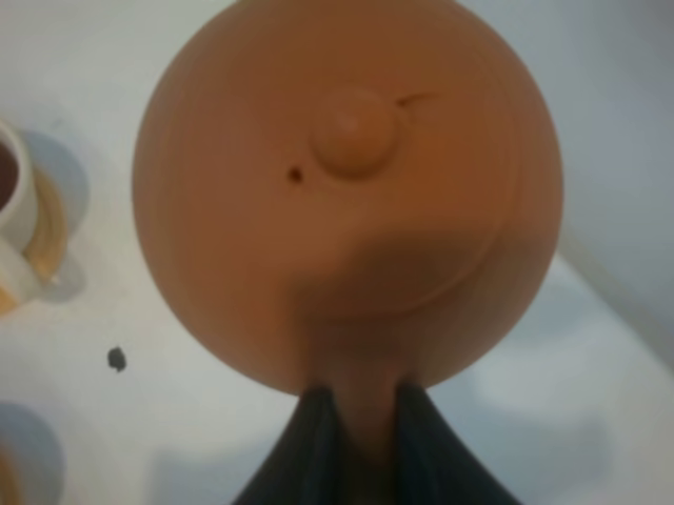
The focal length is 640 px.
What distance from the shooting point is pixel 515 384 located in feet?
0.985

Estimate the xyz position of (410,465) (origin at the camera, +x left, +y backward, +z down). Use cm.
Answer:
(-1.0, -9.3, 3.1)

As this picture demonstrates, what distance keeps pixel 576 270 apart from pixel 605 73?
12.2cm

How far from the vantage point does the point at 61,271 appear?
246mm

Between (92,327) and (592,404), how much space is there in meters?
0.229

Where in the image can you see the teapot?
[348,189]

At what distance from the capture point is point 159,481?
0.232m

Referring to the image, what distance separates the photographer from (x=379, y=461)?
0.349 feet

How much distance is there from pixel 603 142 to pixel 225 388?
244mm

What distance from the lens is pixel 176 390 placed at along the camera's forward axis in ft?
0.806

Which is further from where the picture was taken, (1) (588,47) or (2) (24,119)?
(1) (588,47)

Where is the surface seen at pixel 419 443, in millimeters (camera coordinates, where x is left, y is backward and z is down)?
(-12, -93, 28)

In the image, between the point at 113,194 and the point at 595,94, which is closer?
the point at 113,194

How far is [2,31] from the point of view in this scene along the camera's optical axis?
271mm

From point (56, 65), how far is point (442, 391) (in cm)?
21.8

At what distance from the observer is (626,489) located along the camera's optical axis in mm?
299

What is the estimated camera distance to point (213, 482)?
0.239 m
